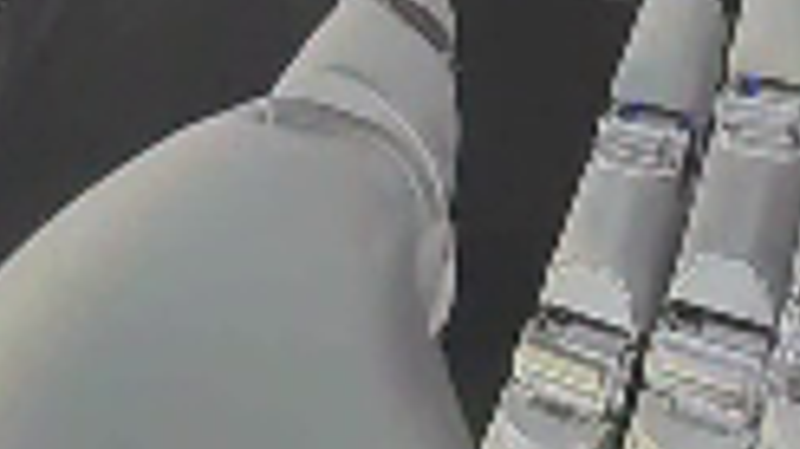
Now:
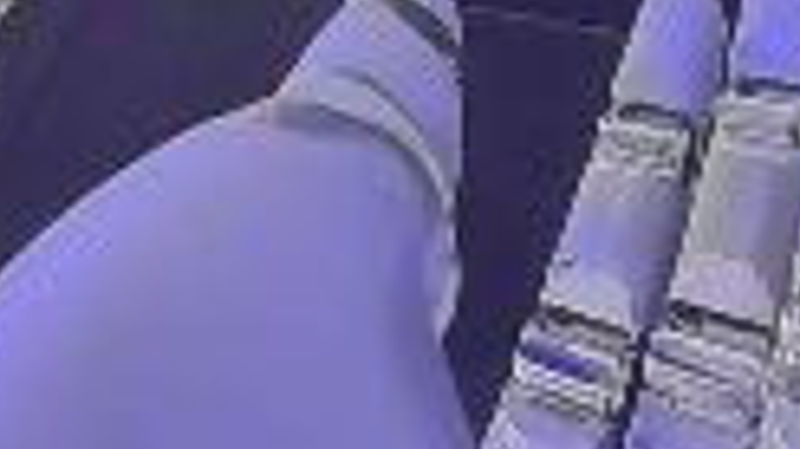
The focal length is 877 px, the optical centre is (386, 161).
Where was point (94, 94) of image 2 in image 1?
[105, 49]
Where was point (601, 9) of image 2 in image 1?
out of view
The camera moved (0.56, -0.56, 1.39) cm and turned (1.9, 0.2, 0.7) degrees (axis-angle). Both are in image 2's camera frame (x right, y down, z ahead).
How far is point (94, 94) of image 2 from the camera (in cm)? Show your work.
Match in image 1: (105, 49)
Lens distortion: too large to triangulate
Depth by eye: about 103.4 cm
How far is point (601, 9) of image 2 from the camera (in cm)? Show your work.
Match in image 1: out of view, so can't triangulate
Depth by eye: about 76.9 cm
